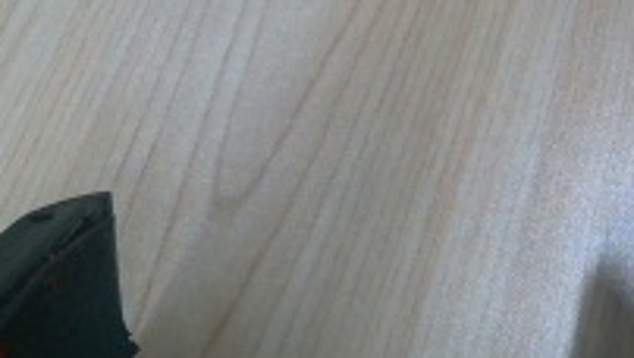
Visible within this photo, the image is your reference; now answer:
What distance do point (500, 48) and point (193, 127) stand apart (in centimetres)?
5.6

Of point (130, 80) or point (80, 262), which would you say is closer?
point (80, 262)

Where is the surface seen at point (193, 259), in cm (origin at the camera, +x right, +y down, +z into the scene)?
(-2.0, 1.3, 11.0)

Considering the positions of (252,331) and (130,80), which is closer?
(252,331)

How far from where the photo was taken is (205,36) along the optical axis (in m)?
0.13

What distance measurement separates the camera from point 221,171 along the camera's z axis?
11.6 centimetres

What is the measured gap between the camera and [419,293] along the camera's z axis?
0.10m

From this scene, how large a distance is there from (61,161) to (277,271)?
0.04 meters

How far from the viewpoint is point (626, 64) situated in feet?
0.39

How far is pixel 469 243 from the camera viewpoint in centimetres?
10.8

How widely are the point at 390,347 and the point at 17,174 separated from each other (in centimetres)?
7.0

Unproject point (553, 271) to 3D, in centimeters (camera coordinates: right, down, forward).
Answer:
(3.7, 1.4, 10.5)

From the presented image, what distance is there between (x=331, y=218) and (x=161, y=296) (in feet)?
0.10

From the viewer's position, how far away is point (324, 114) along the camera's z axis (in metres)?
0.12

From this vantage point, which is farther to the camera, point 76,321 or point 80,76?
point 80,76

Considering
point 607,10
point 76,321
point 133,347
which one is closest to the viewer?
point 76,321

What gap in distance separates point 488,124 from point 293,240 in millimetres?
38

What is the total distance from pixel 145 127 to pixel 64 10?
0.03 m

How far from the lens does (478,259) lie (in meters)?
0.11

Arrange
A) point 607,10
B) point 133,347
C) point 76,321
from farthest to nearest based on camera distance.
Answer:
point 607,10 > point 133,347 > point 76,321

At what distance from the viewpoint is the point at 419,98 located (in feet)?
0.39

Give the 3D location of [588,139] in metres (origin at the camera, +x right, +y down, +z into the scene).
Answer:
(0.045, -0.006, 0.113)

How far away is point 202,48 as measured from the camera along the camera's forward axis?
4.96 inches
